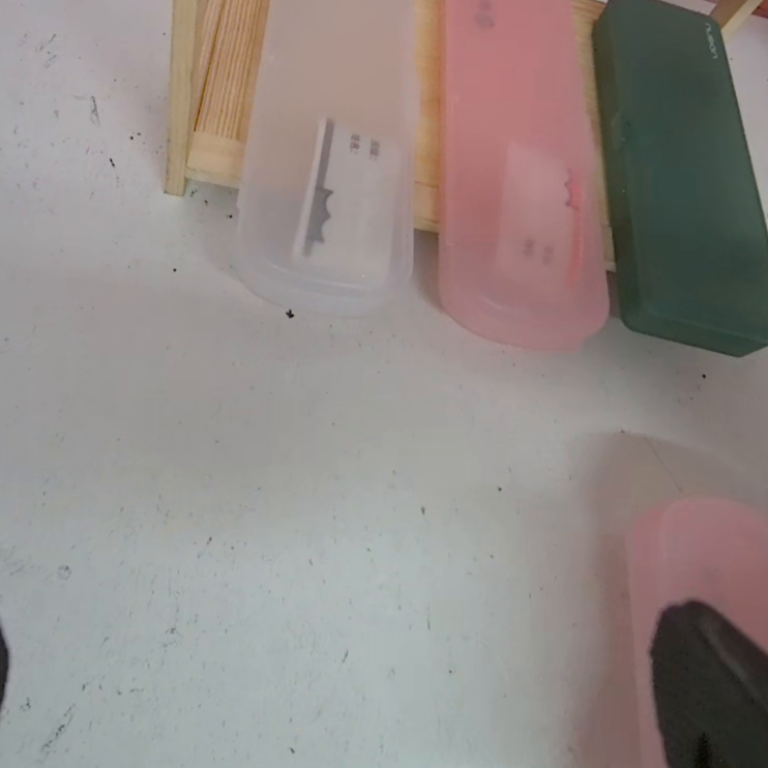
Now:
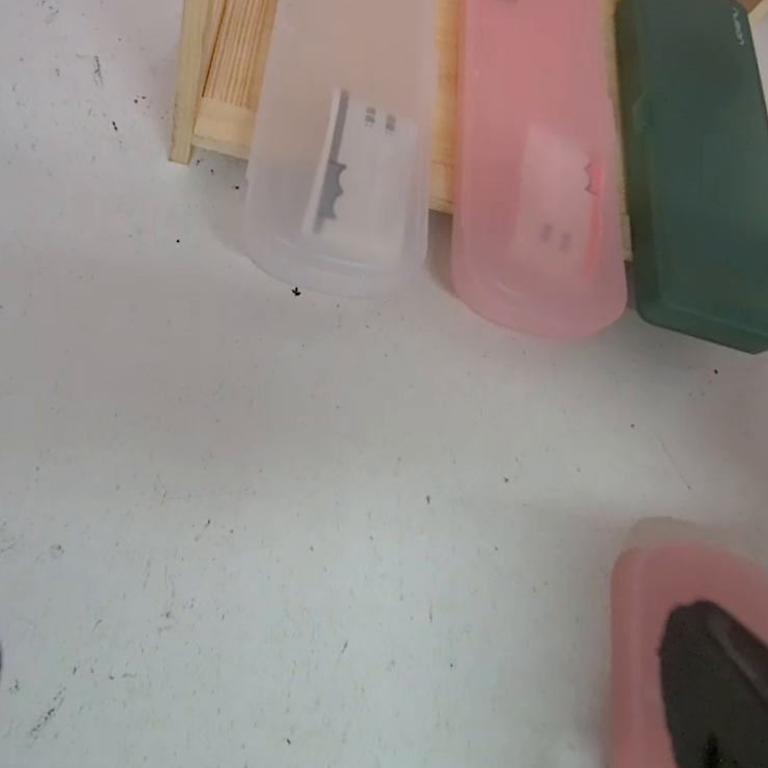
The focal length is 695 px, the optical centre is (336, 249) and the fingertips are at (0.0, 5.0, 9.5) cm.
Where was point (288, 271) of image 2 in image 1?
[281, 294]
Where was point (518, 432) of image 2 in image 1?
[509, 441]
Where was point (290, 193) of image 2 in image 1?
[280, 219]
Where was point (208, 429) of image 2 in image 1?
[208, 449]
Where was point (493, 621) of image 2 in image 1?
[490, 627]
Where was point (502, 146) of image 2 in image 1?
[483, 165]
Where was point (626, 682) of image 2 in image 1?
[625, 672]
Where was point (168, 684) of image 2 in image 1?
[174, 698]
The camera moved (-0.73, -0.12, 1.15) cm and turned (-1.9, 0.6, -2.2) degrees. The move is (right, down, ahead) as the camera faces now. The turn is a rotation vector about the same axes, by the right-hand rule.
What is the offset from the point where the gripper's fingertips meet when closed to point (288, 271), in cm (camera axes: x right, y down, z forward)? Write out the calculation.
Match in image 1: (281, 294)
Lens distortion: small
With the camera's turn undone = (281, 294) rotated by (1.9, -0.6, 2.2) degrees = (273, 269)
Parallax in x = 273 - 288 = -15 px
Pixels from centre = 273 - 336 = -63 px
Depth = (focal length * move right - pixels from centre * move ahead) / parallax = (695 * (-0.73) - (-63) * 1.15) / (-15) = (-507.35 - (-72.45)) / (-15) = -434.9 / (-15) = 29.0 cm
Right of the camera = (x - centre x) * depth / focal length = (288 - 336) * 29.0 / 695 = -2.0 cm
Down from the camera = (y - centre y) * depth / focal length = (271 - 249) * 29.0 / 695 = 0.9 cm
Offset = (right, down, depth) - fingertips = (-2.0, 0.9, 29.0) - (0.0, 5.0, 9.5) = (-2.0, -4.1, 19.5) cm
If I closed now, would that point be between the fingertips? no
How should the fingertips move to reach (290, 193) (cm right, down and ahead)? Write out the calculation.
Match in image 1: (280, 219)
Lens distortion: small
With the camera's turn undone = (280, 219) rotated by (1.9, -0.6, 2.2) degrees = (274, 194)
Parallax in x = 274 - 290 = -16 px
Pixels from centre = 274 - 336 = -62 px
Depth = (focal length * move right - pixels from centre * move ahead) / parallax = (695 * (-0.73) - (-62) * 1.15) / (-16) = (-507.35 - (-71.3)) / (-16) = -436.05 / (-16) = 27.3 cm
Right of the camera = (x - centre x) * depth / focal length = (290 - 336) * 27.3 / 695 = -1.8 cm
Down from the camera = (y - centre y) * depth / focal length = (193 - 249) * 27.3 / 695 = -2.2 cm
Offset = (right, down, depth) - fingertips = (-1.8, -2.2, 27.3) - (0.0, 5.0, 9.5) = (-1.8, -7.2, 17.8) cm
If I closed now, would that point be between the fingertips? no
